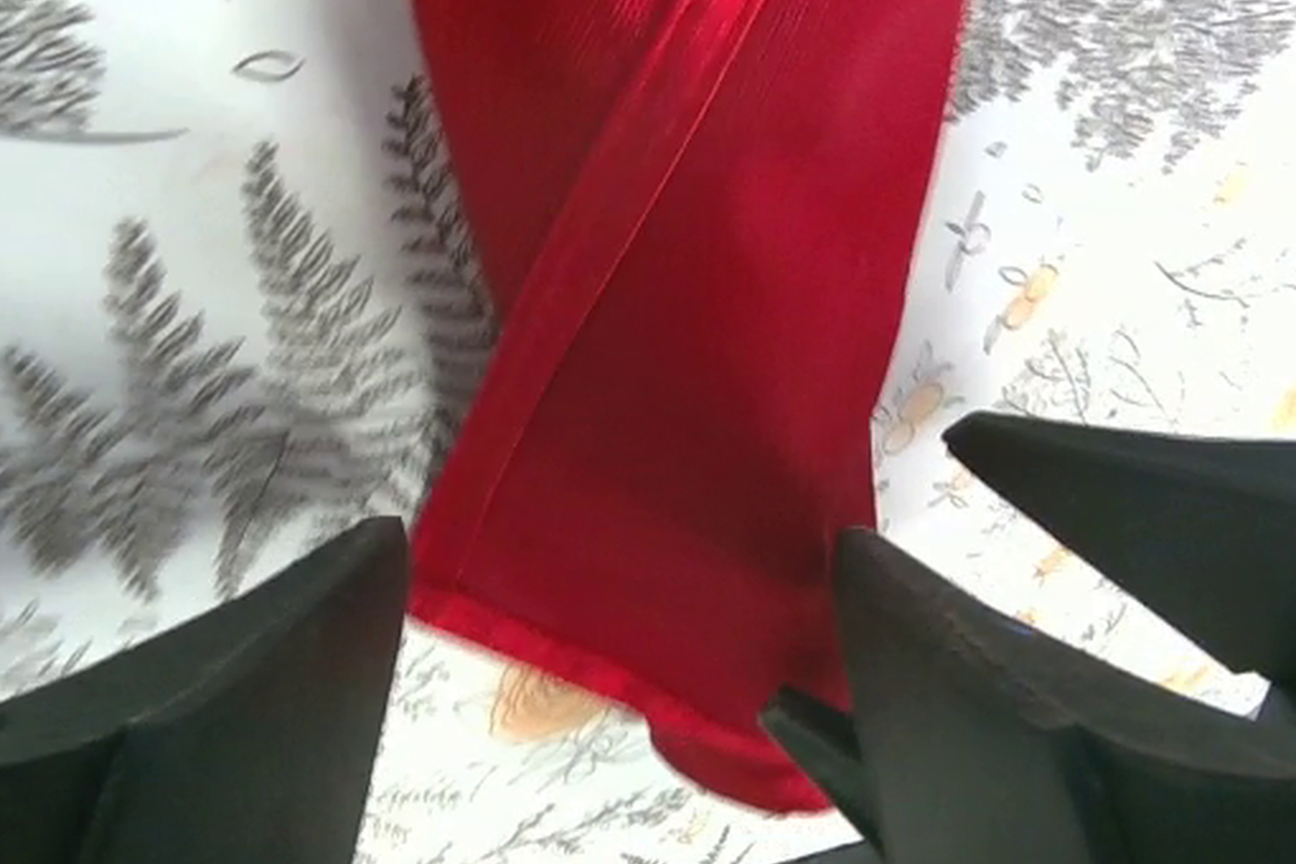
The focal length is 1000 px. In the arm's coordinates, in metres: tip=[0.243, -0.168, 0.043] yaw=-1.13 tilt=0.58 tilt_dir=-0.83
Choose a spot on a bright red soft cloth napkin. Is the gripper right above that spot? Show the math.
Bright red soft cloth napkin: at (687, 11)
Going straight down, the gripper lands at: (578, 500)
Gap right in the picture ≈ 0.013 m
Gap up in the picture ≈ 0.075 m
Picture right, in the arm's axes = (cos(yaw), sin(yaw)) = (cos(-1.13), sin(-1.13)) = (0.427, -0.904)
Picture up, in the arm's axes = (-sin(yaw), cos(yaw)) = (0.904, 0.427)
Move = gap right × picture right + gap up × picture up = 0.013 × (0.427, -0.904) + 0.075 × (0.904, 0.427) = (0.073, 0.020) m
Target = tip + move = (0.243, -0.168) + (0.073, 0.020) = (0.316, -0.148) m
Distance to move = √(0.073² + 0.020²) = 0.076 m
Lined up (within 0.02 m)? 0.076 ≥ 0.02, so no
